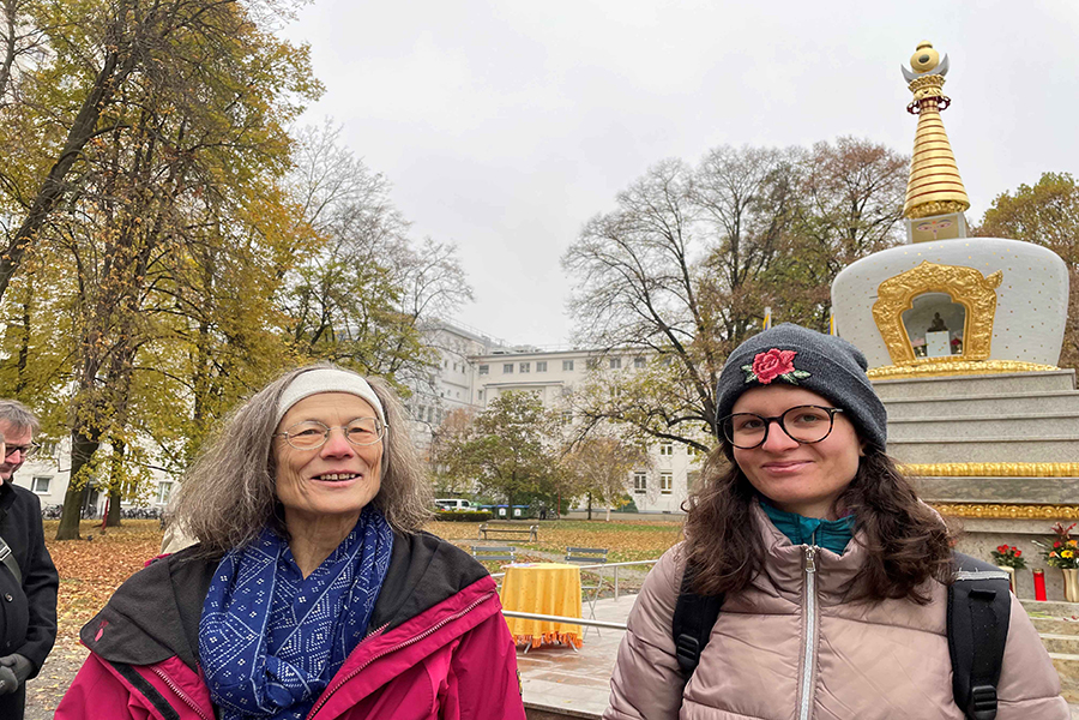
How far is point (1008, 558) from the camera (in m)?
7.350
